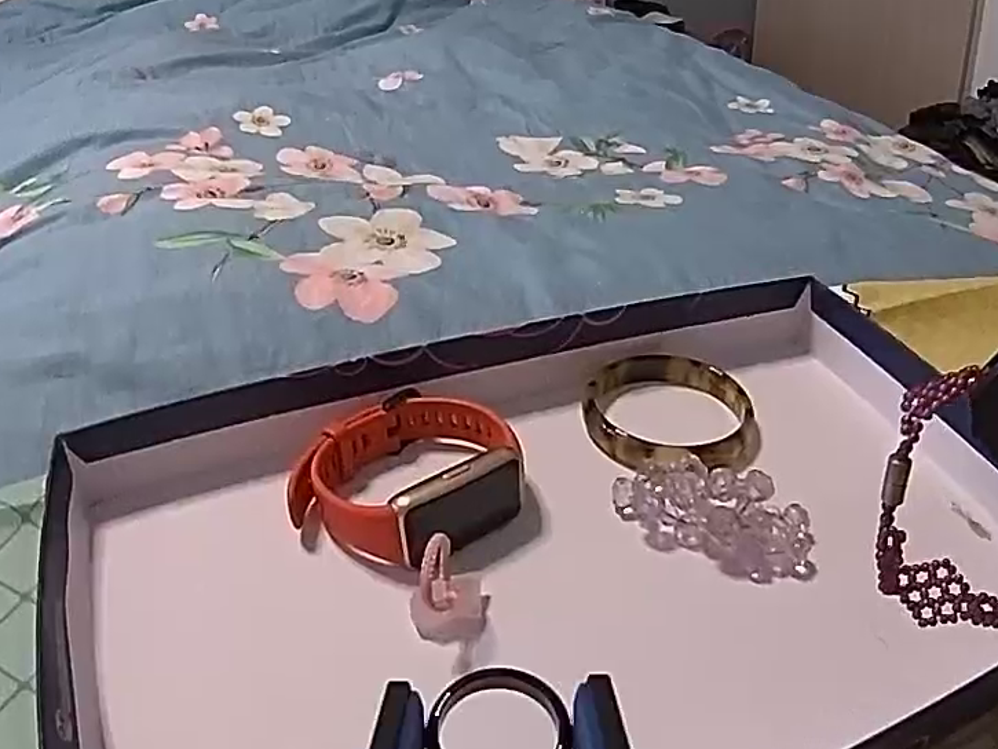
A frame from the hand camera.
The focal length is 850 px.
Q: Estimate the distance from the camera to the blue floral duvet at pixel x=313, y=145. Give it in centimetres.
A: Its depth is about 77.7 cm.
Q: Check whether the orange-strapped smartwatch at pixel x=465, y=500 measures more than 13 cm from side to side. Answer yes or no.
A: no
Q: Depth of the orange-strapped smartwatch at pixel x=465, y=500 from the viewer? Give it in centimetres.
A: It's 24.5 cm away.
